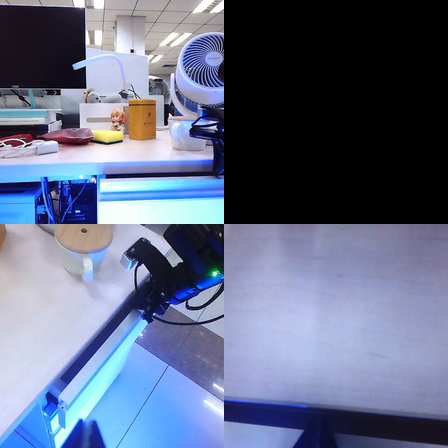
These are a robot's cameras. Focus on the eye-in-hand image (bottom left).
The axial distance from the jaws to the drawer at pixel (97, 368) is 12 inches.
